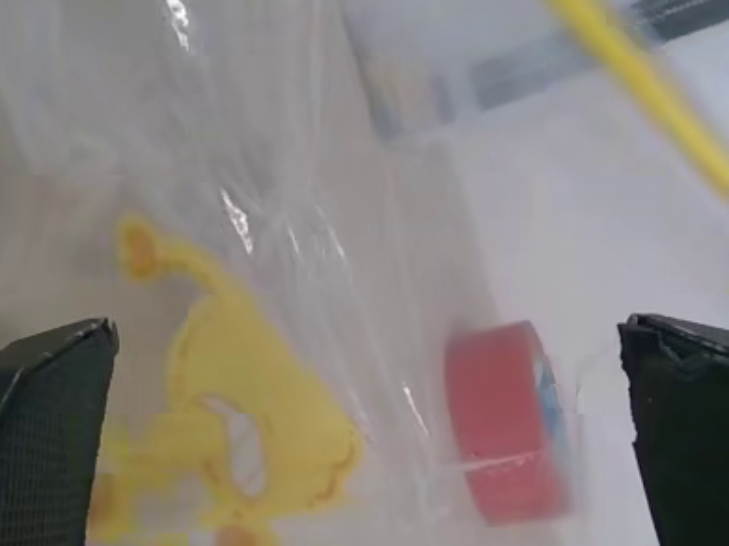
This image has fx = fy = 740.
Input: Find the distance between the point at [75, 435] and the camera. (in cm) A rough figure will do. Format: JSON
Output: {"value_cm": 8}
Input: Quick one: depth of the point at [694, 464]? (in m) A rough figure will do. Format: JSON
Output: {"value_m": 0.08}
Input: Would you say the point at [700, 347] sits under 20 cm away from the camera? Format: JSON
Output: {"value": true}
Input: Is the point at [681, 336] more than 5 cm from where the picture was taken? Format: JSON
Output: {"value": true}
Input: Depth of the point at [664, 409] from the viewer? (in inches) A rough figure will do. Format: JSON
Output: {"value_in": 4}
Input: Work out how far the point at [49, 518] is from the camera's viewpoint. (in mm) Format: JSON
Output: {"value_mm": 74}
